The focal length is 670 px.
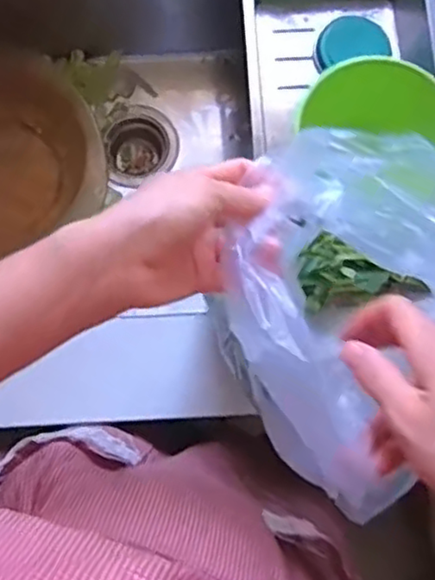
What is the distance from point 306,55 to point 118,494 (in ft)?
1.632

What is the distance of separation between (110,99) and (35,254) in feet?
1.788

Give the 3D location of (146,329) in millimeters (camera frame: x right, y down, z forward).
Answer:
(-68, 33, 621)

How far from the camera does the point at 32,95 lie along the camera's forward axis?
79.8 centimetres

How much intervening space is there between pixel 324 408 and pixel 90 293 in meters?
0.151

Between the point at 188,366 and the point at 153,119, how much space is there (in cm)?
38.3

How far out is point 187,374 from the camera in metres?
0.616

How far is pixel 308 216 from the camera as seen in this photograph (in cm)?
42.2

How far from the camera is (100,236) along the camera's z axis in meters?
0.360

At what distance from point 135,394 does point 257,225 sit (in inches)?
10.28

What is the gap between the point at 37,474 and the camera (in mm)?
435

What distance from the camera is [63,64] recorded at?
2.716ft

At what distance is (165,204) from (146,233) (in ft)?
0.072

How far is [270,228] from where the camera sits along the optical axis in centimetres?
41.5

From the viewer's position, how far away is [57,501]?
16.53 inches

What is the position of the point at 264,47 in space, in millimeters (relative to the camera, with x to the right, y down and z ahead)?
(50, -268, 709)

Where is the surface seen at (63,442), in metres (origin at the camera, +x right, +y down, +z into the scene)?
(-0.109, 0.103, 0.476)

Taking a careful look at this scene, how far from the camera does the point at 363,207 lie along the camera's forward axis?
468mm
